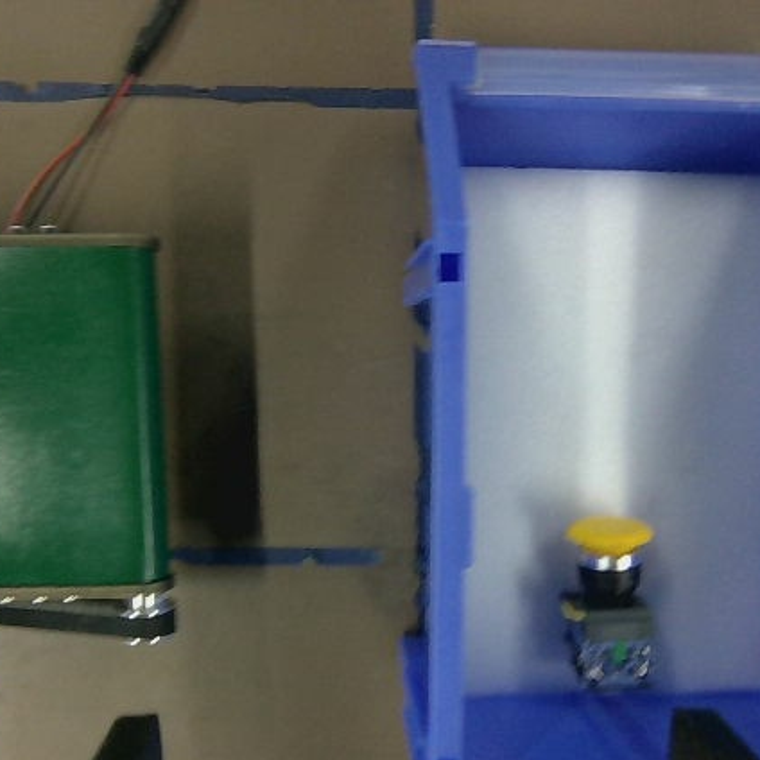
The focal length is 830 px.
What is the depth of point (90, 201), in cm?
42.7
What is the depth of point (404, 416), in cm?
44.0
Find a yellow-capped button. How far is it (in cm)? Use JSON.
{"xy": [603, 536], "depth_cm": 38.6}
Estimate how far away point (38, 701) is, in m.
0.46
